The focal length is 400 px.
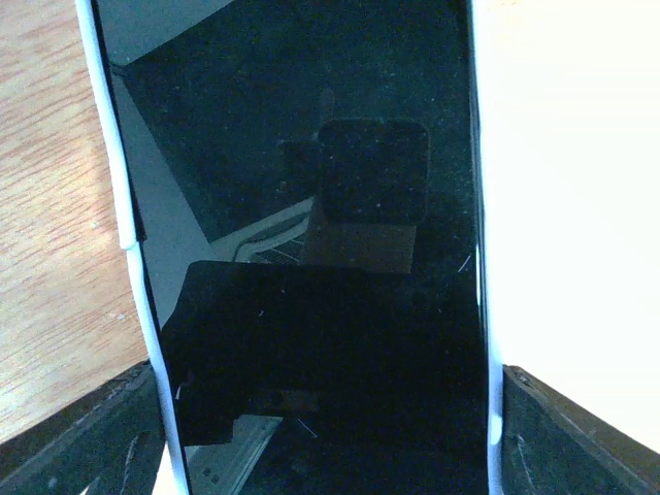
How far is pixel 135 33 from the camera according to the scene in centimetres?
8.4

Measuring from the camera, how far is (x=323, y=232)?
8.6 cm

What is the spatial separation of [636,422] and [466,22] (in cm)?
11.3

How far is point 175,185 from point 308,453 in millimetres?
68

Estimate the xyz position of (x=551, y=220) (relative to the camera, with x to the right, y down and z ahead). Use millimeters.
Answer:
(54, -6, 97)

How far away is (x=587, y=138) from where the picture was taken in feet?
0.32

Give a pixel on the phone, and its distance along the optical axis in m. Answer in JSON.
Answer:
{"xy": [310, 206], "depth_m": 0.086}

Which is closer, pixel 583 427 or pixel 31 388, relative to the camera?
pixel 583 427

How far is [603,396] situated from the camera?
0.11m

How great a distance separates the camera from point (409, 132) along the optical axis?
8.5cm

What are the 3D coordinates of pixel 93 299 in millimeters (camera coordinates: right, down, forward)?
(-55, 13, 94)

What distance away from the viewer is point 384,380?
0.09 m

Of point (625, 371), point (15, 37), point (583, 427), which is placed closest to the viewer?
point (583, 427)

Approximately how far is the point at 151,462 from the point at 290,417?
0.03m

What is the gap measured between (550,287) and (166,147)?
0.312 feet

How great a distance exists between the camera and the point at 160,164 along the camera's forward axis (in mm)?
84

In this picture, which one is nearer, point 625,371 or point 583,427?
point 583,427

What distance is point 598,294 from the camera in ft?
0.33
